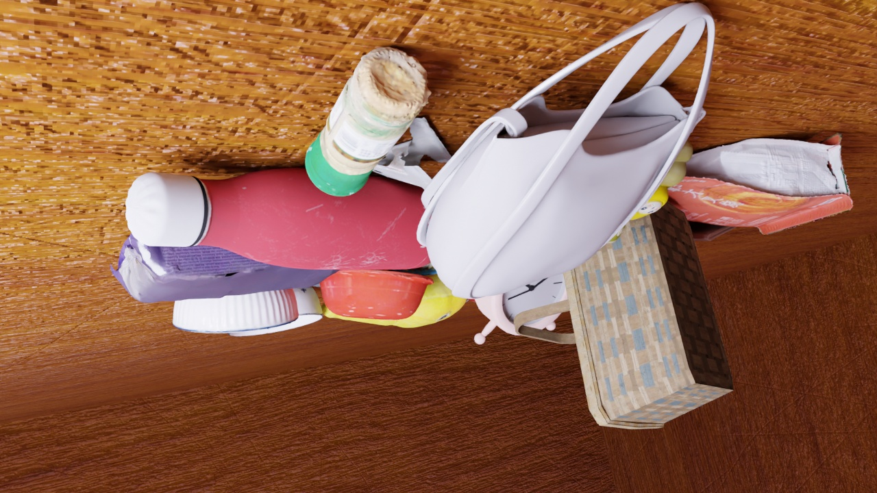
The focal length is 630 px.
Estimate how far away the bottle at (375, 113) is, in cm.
35.5
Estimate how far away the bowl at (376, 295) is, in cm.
67.3
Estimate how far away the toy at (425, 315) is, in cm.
81.7
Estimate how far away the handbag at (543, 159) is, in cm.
41.6
